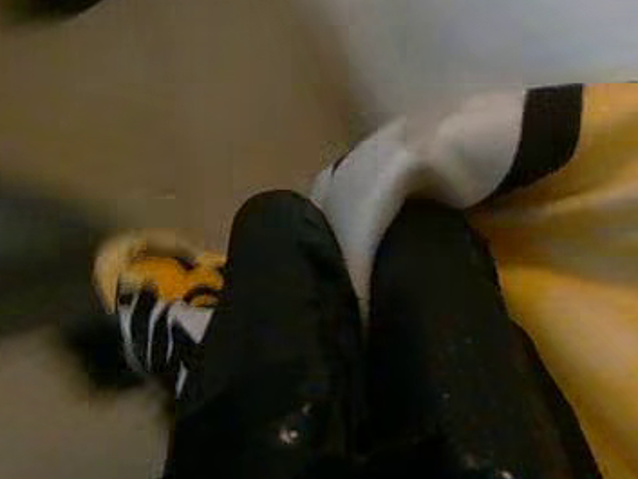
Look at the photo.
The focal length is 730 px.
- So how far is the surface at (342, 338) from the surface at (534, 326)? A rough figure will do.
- 1 in.
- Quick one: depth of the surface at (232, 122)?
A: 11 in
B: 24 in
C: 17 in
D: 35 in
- D
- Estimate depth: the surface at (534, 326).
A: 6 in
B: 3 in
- B
